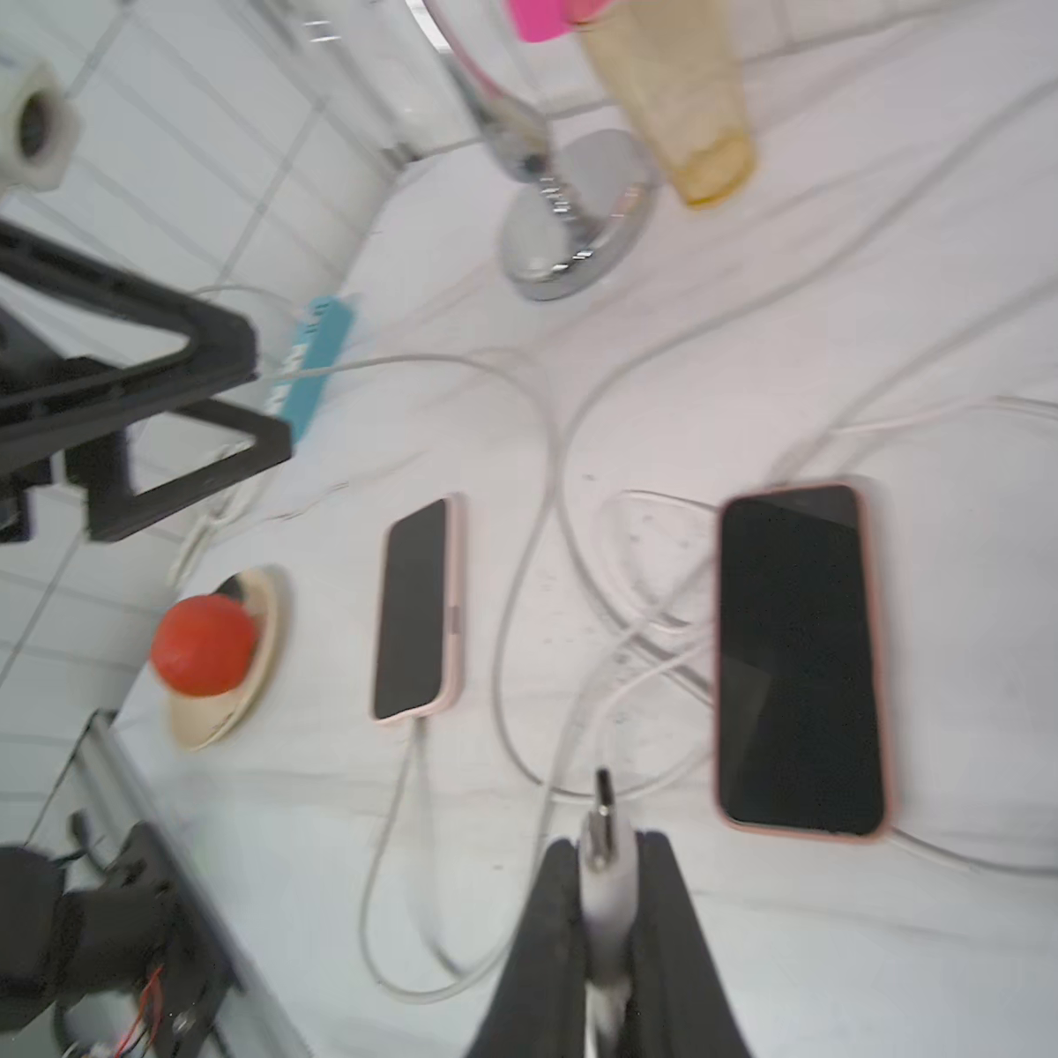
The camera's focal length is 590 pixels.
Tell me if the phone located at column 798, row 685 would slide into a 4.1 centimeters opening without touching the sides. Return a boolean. False
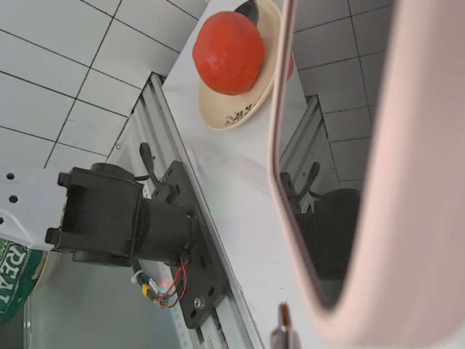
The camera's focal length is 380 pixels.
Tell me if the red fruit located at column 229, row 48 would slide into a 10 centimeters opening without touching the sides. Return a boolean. True
